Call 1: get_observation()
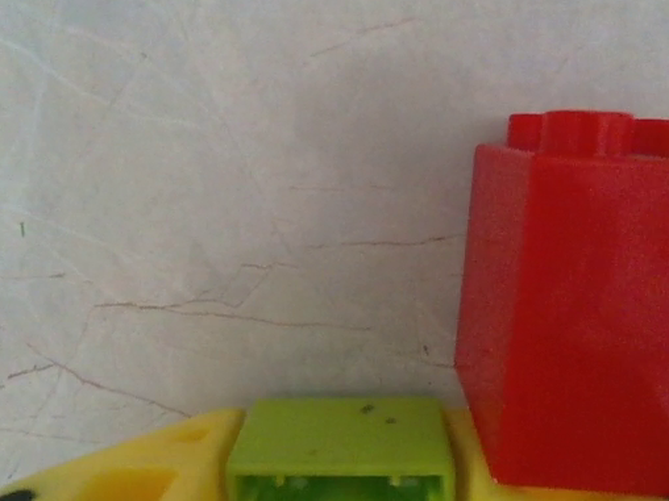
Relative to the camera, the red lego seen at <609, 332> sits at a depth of 5.5 cm.
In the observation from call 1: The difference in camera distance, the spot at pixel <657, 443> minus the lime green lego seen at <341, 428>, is -2.4 cm.
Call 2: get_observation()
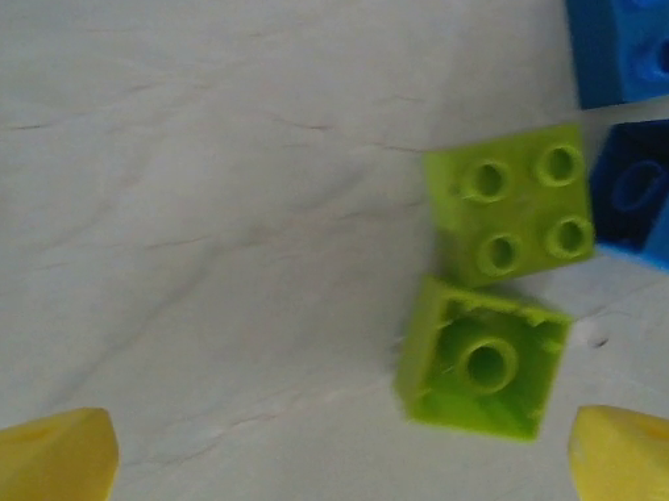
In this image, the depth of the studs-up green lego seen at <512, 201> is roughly 11.1 cm.
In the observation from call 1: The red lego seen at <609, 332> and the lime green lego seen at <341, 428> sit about 4.3 cm from each other.
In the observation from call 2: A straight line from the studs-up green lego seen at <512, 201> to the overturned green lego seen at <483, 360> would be 3.8 cm long.
